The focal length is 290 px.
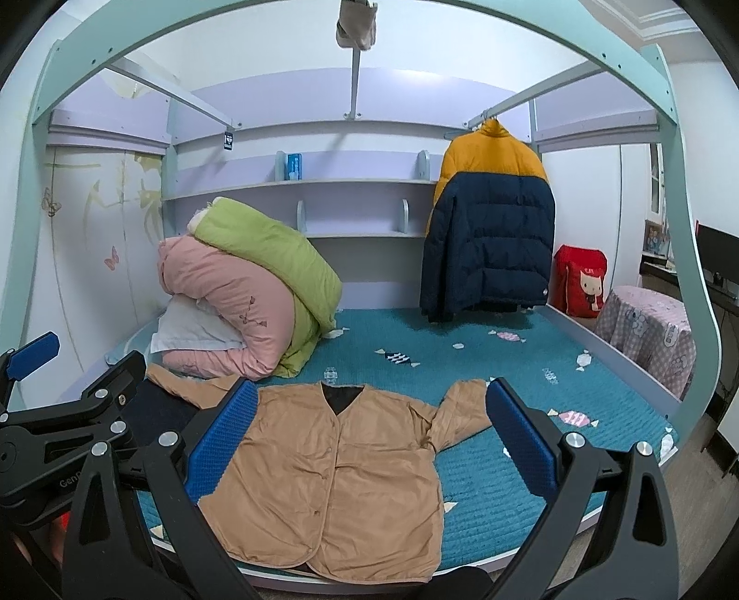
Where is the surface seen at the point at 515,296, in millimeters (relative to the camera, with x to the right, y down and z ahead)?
(622, -25, 1101)

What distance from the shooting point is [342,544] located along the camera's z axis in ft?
1.17

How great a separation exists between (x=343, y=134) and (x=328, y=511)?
142.3cm

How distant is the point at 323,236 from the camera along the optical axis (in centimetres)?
120.0

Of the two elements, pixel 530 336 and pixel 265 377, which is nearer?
pixel 265 377

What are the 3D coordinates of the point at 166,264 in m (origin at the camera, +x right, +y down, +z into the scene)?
(-0.679, -0.127, 0.783)

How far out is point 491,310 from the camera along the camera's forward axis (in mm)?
1237

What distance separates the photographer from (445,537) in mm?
376

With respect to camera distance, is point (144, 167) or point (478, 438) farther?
point (144, 167)

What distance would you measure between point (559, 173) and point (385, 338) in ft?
4.56

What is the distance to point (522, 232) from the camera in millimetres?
1026

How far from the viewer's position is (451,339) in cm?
114.2

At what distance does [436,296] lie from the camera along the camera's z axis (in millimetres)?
1117

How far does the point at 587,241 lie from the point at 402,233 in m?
1.29

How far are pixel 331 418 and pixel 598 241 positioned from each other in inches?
75.56

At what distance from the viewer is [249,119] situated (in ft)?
3.59

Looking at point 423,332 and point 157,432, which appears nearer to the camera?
point 157,432

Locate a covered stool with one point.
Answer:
[647,337]
